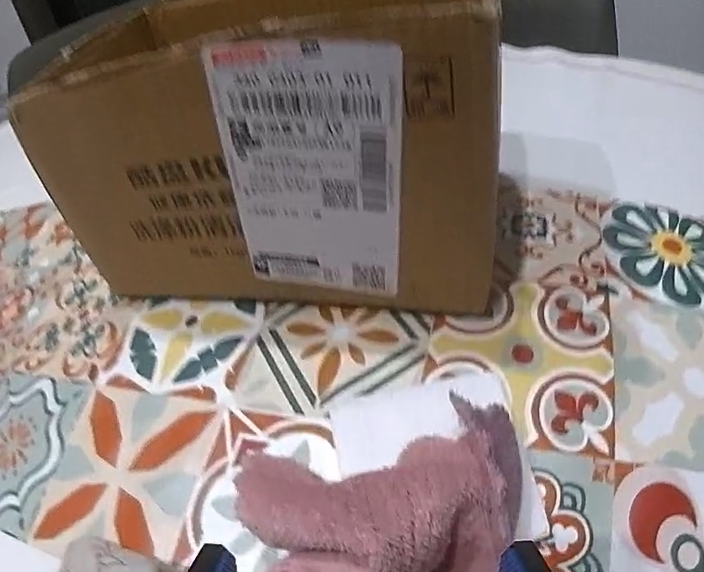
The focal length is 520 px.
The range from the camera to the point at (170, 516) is 8.1 inches.
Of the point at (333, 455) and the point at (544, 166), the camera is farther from the point at (544, 166).
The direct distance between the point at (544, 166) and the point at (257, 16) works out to 8.5 inches.
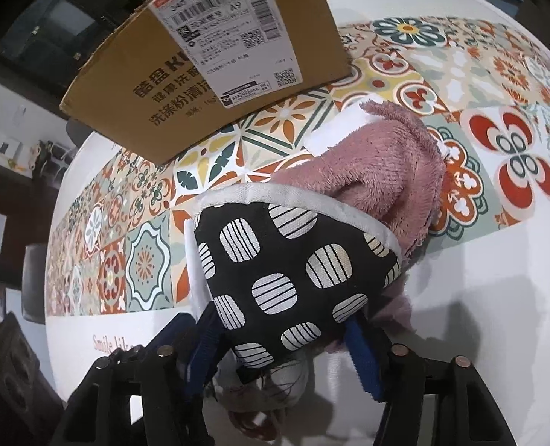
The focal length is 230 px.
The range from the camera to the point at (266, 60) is 6.0 inches.
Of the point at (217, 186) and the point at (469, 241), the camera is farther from the point at (217, 186).
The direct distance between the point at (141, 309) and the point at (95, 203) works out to 10.7 inches.
